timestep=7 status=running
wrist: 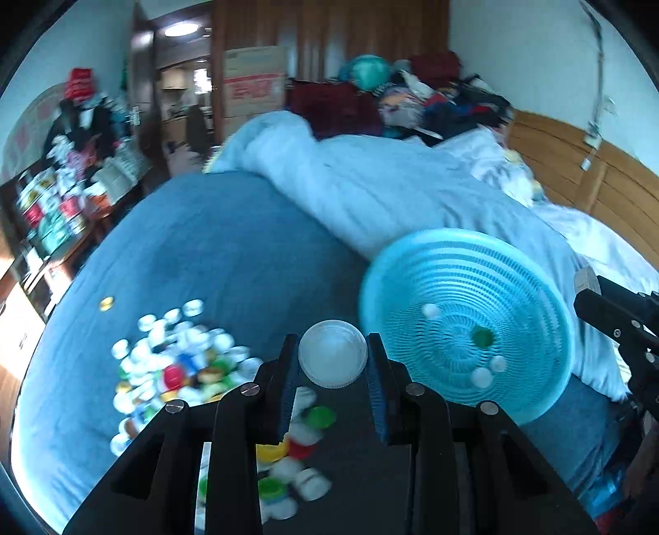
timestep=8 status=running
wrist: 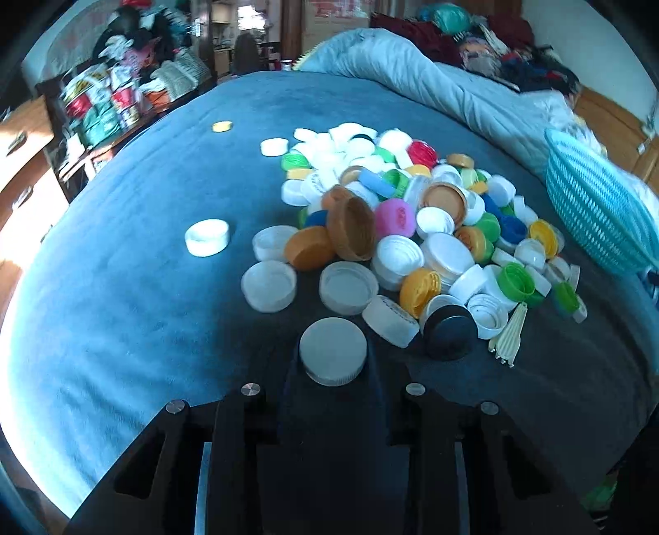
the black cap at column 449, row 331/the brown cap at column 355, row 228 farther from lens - the brown cap
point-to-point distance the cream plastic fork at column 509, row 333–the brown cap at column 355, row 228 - 119 mm
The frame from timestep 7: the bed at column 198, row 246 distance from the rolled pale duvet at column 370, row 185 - 510 mm
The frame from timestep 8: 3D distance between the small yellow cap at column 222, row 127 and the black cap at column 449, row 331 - 419 mm
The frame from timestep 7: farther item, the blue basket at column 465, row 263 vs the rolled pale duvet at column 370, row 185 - the rolled pale duvet
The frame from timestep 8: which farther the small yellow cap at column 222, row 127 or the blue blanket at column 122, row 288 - the small yellow cap
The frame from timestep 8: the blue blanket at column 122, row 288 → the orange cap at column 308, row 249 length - 142 mm
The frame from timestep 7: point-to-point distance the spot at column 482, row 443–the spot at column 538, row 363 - 387 mm
